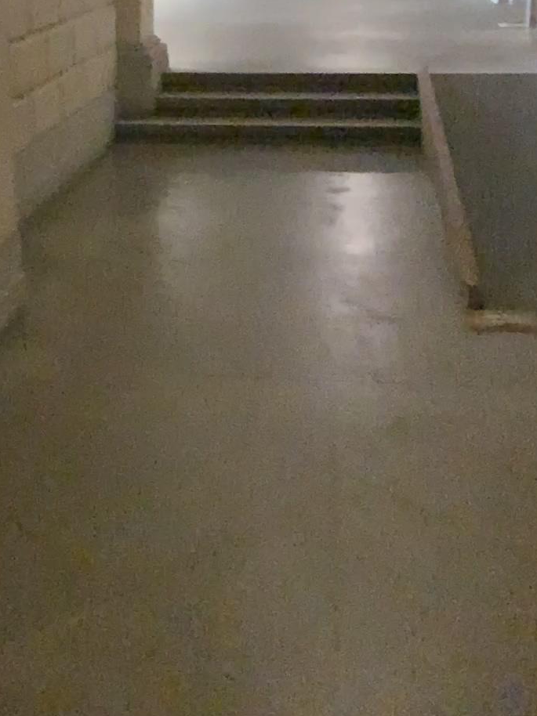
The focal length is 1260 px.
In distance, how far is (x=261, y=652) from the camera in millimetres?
2674

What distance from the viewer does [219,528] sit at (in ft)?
10.5

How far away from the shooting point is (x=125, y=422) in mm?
3819

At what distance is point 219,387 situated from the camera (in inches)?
162

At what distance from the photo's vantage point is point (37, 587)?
114 inches

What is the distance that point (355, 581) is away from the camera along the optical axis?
296 cm

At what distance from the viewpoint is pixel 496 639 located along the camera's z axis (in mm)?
2747

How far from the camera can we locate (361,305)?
4.90 m
